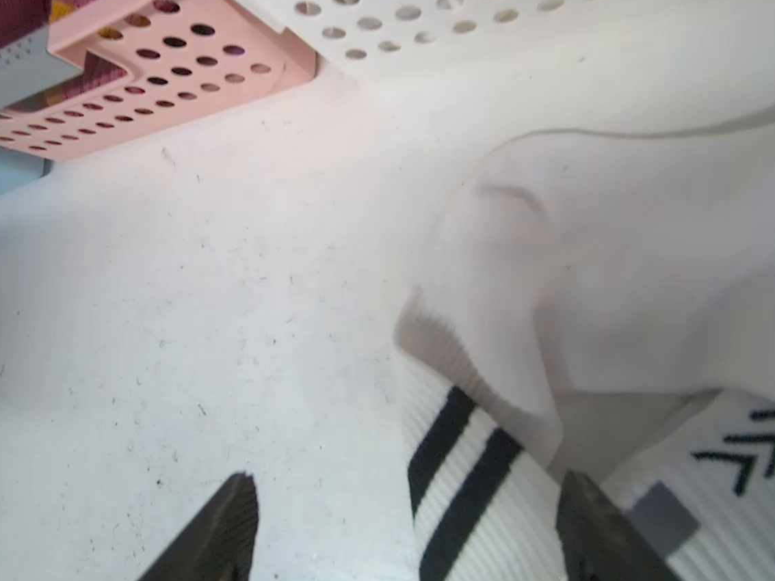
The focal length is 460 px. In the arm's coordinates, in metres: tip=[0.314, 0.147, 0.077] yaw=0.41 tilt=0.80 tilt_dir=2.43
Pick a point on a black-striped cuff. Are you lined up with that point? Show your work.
Black-striped cuff: at (477, 538)
Spot straight below the gripper: (467, 457)
Gap right in the image ≈ 0.002 m
Gap up in the image ≈ -0.020 m
Image right, in the arm's axes = (cos(yaw), sin(yaw)) = (cos(0.41), sin(0.41)) = (0.917, 0.399)
Image up, in the arm's axes = (-sin(yaw), cos(yaw)) = (-0.399, 0.917)
Move = gap right × image right + gap up × image up = 0.002 × (0.917, 0.399) + (-0.020) × (-0.399, 0.917) = (0.010, -0.018) m
New position = tip + move = (0.314, 0.147) + (0.010, -0.018) = (0.324, 0.129) m
Length of the move = √(0.010² + (-0.018)²) = 0.021 m
Lined up (within 0.02 m)? 0.021 ≥ 0.02, so no
